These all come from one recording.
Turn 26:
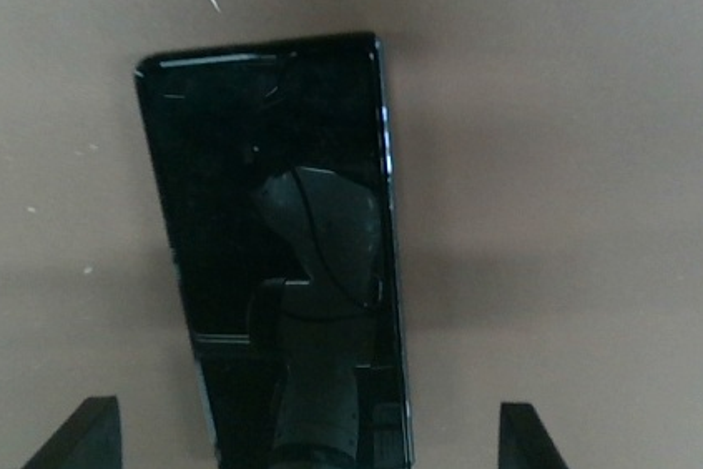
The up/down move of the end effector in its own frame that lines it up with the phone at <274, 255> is 3.3cm up.
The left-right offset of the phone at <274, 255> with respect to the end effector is 1.4cm left.
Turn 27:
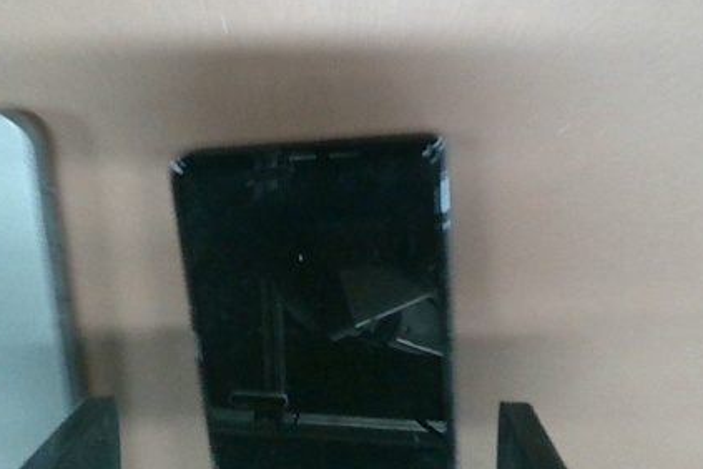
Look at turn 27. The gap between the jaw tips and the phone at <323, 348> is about 1.7cm.
